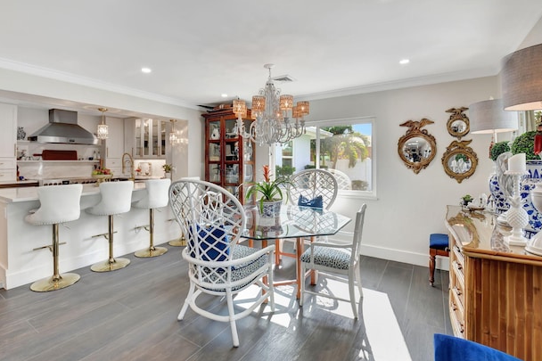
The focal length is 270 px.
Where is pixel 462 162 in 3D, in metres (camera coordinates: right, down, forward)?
(2.40, -0.22, 3.42)

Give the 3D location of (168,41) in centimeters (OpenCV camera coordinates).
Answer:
(-96, -129, 251)

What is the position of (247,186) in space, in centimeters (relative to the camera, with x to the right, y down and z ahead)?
(-44, 12, 499)

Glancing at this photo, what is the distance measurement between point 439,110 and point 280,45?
232cm

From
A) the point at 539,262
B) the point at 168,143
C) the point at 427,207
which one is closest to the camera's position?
the point at 539,262

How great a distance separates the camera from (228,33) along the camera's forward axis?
7.76 ft

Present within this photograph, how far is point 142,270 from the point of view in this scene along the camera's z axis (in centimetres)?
343

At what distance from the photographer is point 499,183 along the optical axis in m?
1.79

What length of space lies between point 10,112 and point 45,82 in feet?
10.6

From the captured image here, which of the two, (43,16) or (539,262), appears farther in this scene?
(43,16)

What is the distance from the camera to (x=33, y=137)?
570 cm

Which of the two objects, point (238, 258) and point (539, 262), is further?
point (238, 258)

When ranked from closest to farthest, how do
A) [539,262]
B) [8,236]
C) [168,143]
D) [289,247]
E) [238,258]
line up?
[539,262], [238,258], [8,236], [289,247], [168,143]

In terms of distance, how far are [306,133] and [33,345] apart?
406 centimetres

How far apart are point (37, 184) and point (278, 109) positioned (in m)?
5.83

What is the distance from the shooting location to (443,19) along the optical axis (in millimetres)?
2121

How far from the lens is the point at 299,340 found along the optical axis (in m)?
2.09

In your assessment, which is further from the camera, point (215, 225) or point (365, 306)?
point (365, 306)

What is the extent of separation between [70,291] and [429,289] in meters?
3.86

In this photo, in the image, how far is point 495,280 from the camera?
4.24 ft

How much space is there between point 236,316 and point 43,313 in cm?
184

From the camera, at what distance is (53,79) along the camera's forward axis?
3.32 m

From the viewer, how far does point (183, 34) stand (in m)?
2.38
